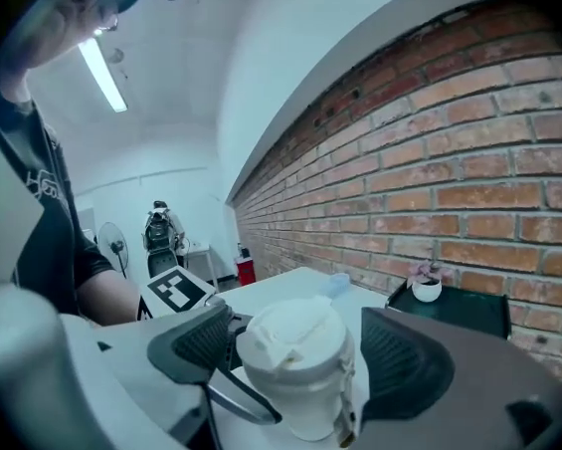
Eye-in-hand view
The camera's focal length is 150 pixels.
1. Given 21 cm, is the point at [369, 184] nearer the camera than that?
no
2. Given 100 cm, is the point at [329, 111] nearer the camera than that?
yes
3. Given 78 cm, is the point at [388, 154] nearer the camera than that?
yes
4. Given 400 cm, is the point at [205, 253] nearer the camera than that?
yes
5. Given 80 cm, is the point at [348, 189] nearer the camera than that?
yes
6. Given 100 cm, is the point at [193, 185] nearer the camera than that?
no
